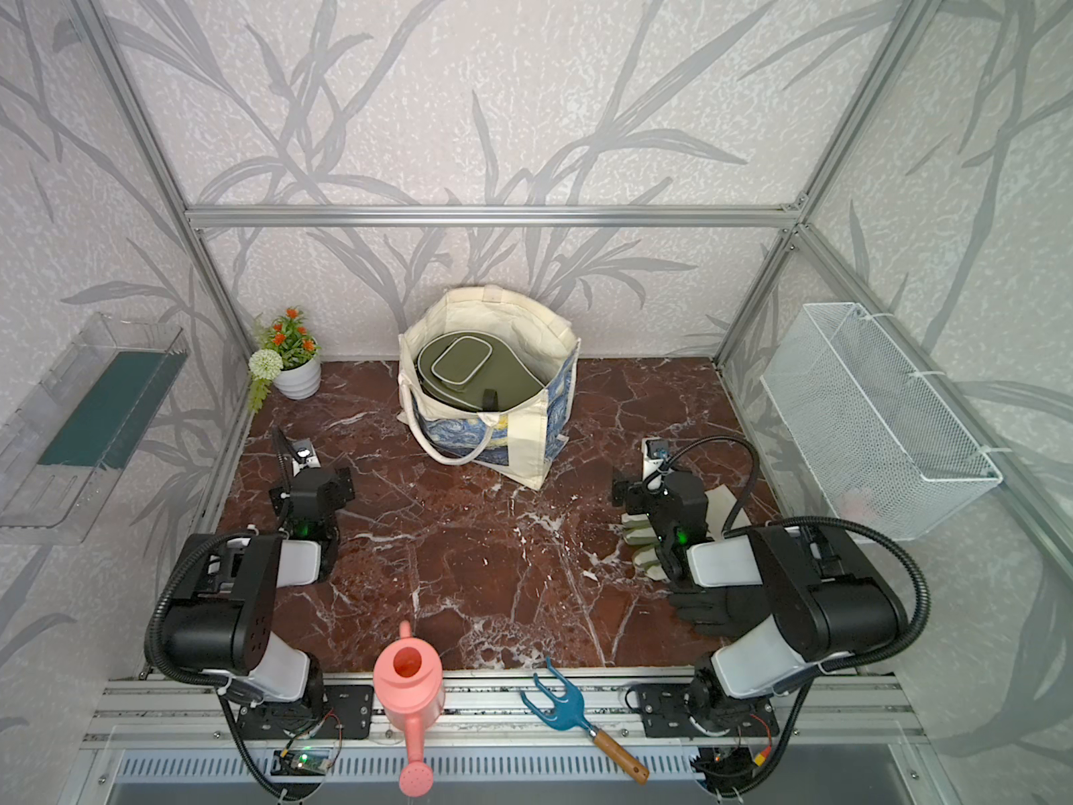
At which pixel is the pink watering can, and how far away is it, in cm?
(410, 691), 66.9 cm
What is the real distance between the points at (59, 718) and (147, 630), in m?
0.463
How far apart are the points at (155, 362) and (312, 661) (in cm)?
48.2
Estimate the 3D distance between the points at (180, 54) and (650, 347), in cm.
111.8
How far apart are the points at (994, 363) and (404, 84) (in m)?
0.929
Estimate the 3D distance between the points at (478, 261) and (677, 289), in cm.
46.3
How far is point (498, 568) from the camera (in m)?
0.902
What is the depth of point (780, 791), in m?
0.695
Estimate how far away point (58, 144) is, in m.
0.692
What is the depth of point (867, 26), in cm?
74.8
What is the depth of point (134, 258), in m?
0.850
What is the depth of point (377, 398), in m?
1.151
